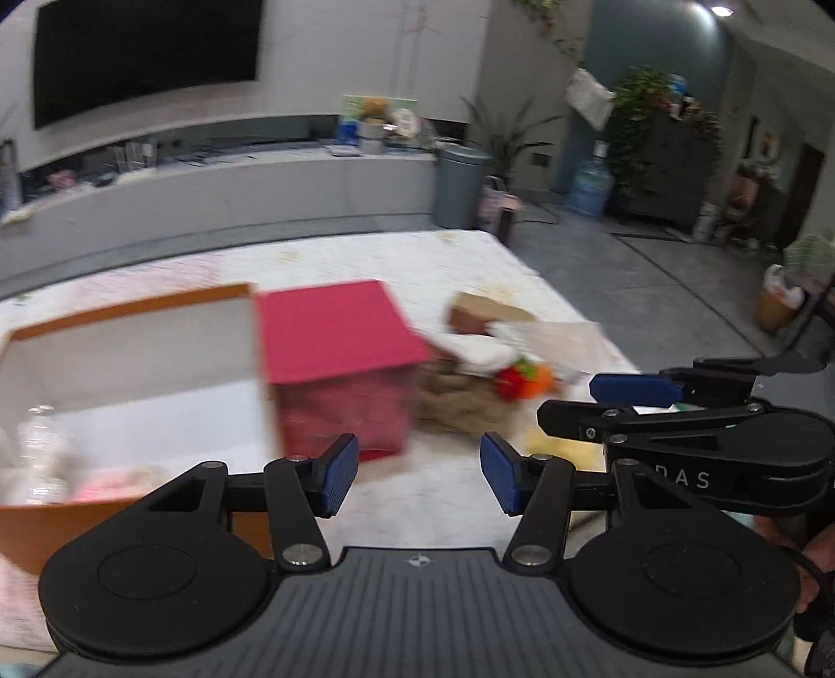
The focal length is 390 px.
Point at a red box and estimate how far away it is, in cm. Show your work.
Location: (343, 359)
Opposite edges: (268, 382), (421, 362)
Apparent size = sqrt((421 - 268)^2 + (382 - 362)^2) = 154 px
Real size ≈ 11.7 cm
Distance = focal length * real size / apparent size = 390 * 11.7 / 154 = 29.6 cm
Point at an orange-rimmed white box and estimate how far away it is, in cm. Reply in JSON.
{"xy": [157, 382], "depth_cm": 36.7}
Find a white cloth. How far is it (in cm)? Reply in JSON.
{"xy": [587, 95], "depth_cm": 195.4}
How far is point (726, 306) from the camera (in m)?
1.844
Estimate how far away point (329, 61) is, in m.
1.501
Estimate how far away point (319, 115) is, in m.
1.731
